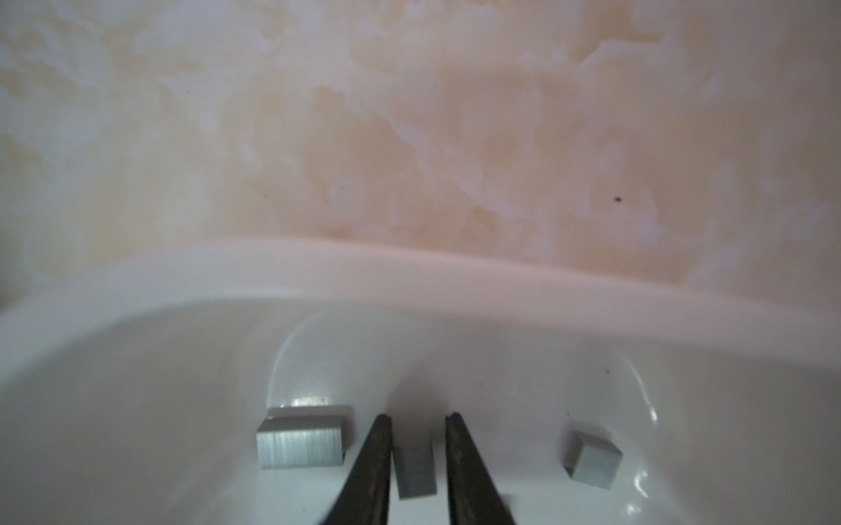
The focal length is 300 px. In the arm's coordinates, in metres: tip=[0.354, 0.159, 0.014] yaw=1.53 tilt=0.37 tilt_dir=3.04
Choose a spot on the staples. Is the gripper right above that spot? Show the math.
Staples: at (414, 473)
Going straight down, the gripper lands at: (414, 425)
Gap right in the picture ≈ 0.000 m
Gap up in the picture ≈ -0.014 m
Picture right, in the arm's axes = (cos(yaw), sin(yaw)) = (cos(1.53), sin(1.53)) = (0.041, 0.999)
Picture up, in the arm's axes = (-sin(yaw), cos(yaw)) = (-0.999, 0.041)
Move = gap right × picture right + gap up × picture up = 0.000 × (0.041, 0.999) + (-0.014) × (-0.999, 0.041) = (0.014, -0.001) m
Goal = tip + move = (0.354, 0.159) + (0.014, -0.001) = (0.368, 0.158) m
Length of the move = √(0.014² + (-0.001)²) = 0.014 m
Lined up (within 0.02 m)? 0.014 < 0.02, so yes
